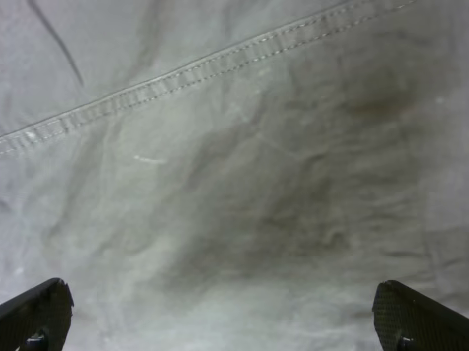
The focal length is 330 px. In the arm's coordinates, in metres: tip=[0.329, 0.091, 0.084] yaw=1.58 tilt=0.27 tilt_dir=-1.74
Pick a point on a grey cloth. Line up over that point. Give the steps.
Grey cloth: at (283, 176)
Going straight down, the gripper lands at: (268, 181)
Gap right in the picture ≈ 0.008 m
Gap up in the picture ≈ 0.004 m
Picture right, in the arm's axes = (cos(yaw), sin(yaw)) = (cos(1.58), sin(1.58)) = (-0.009, 1.000)
Picture up, in the arm's axes = (-sin(yaw), cos(yaw)) = (-1.000, -0.009)
Move = gap right · picture right + gap up · picture up = 0.008 · (-0.009, 1.000) + 0.004 · (-1.000, -0.009) = (-0.004, 0.008) m
Target = tip + move = (0.329, 0.091) + (-0.004, 0.008) = (0.325, 0.099) m
Length of the move = √((-0.004)² + 0.008²) = 0.009 m
Lined up before moving (within 0.02 m)? 0.009 < 0.02, so yes
